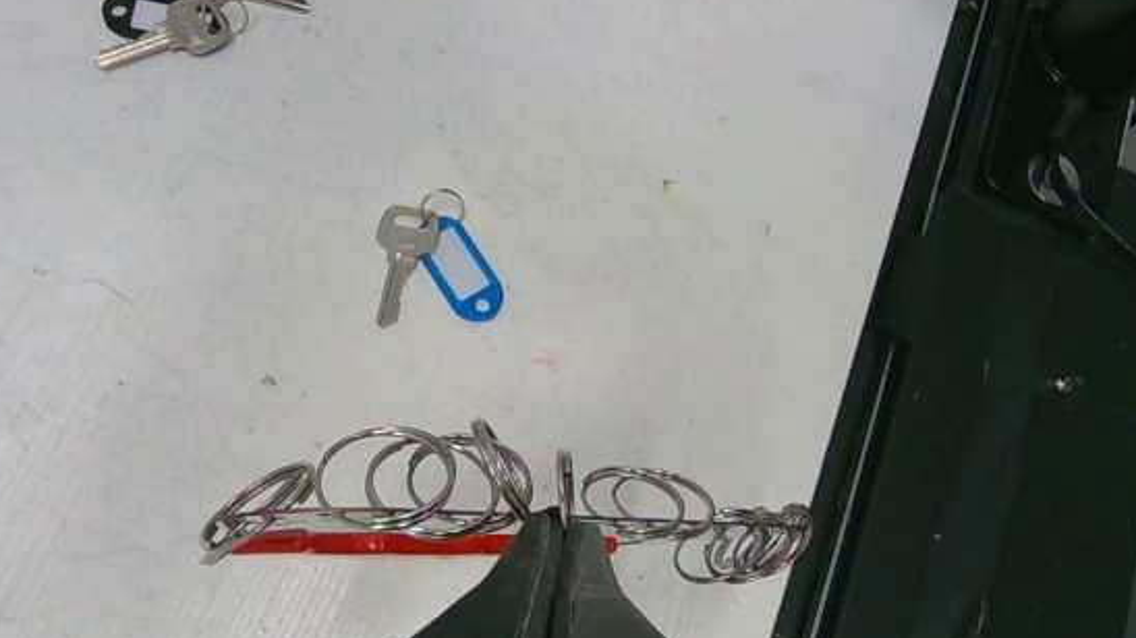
Is the blue-tagged key located at (461,270) under 10mm across?
[A] Yes [B] No
B
To place the black-tagged key located at (133,11) at the blue-tagged key located at (461,270), which direction across the image would it travel, left or right?
[A] left [B] right
B
To place the black-tagged key located at (133,11) at the blue-tagged key located at (461,270), would a person move it down or up in the picture?
[A] up [B] down
B
